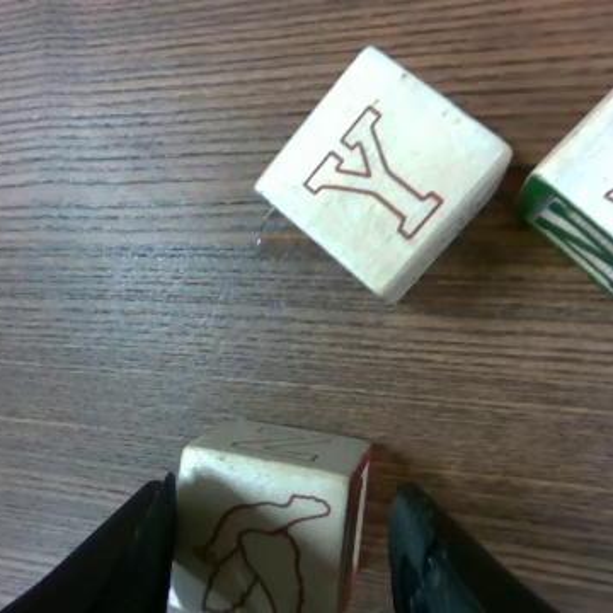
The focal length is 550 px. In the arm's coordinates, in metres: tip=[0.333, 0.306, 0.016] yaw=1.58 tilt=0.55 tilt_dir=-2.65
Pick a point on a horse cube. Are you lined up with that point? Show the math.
Horse cube: pixel (271, 477)
Spot straight below the gripper: (281, 507)
Gap right in the image ≈ 0.000 m
Gap up in the image ≈ 0.006 m
Image right, in the arm's axes = (cos(yaw), sin(yaw)) = (cos(1.58), sin(1.58)) = (-0.009, 1.000)
Image up, in the arm's axes = (-sin(yaw), cos(yaw)) = (-1.000, -0.009)
Move = gap right × image right + gap up × image up = 0.000 × (-0.009, 1.000) + 0.006 × (-1.000, -0.009) = (-0.006, 0.000) m
New position = tip + move = (0.333, 0.306) + (-0.006, 0.000) = (0.327, 0.306) m
Distance to move = √((-0.006)² + 0.000²) = 0.006 m
Lined up (within 0.02 m)? 0.006 < 0.02, so yes
